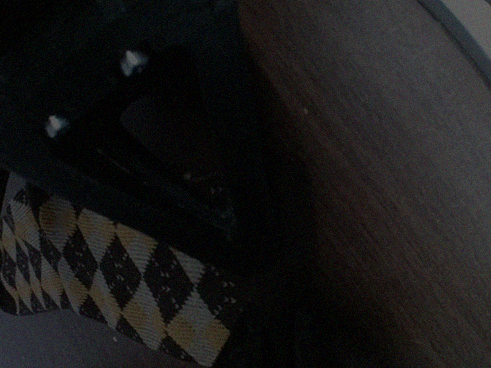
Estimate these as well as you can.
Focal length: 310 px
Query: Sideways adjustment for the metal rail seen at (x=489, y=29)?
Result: right by 6.4 centimetres
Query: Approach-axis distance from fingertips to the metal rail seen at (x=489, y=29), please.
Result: 2.2 centimetres
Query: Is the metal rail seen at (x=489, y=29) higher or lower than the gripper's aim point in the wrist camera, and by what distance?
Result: up by 9.2 centimetres
